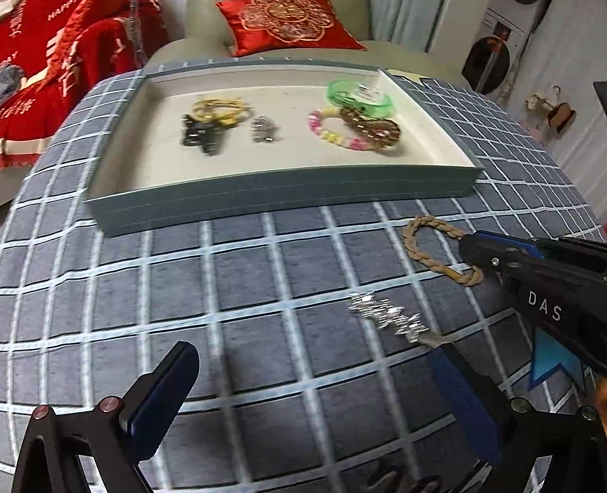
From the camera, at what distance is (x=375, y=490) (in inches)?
3.65

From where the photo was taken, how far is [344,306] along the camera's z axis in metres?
0.15

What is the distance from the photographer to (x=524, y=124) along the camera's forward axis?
157.6cm

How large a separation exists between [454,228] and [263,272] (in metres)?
0.15

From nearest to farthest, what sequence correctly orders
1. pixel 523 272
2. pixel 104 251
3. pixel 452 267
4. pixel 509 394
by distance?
pixel 523 272 < pixel 509 394 < pixel 104 251 < pixel 452 267

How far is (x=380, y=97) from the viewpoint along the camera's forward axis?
0.30 meters

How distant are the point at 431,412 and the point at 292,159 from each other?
0.20 meters

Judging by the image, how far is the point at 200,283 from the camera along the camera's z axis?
14.7 cm

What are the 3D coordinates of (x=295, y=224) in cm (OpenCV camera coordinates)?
(-0.5, -1.4, 17.9)

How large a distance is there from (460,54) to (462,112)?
1082 mm

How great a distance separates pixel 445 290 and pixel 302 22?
923mm

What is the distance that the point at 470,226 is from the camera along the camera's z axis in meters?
0.20

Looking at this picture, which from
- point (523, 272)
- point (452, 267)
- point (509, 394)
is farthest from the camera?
point (452, 267)

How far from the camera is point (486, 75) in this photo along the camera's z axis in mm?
1150

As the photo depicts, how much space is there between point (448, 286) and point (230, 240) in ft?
0.46

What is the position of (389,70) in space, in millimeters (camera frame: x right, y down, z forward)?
(147, -313, 416)

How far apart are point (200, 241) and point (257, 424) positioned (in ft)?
0.35

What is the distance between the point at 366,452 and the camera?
4.12 inches

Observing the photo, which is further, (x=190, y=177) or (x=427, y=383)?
(x=190, y=177)

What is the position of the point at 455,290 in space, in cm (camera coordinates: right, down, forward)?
(9.8, 2.8, 16.3)

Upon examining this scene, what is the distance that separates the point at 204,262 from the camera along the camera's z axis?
15.5 cm

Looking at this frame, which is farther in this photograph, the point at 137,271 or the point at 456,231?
the point at 456,231

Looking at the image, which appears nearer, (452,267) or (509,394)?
(509,394)
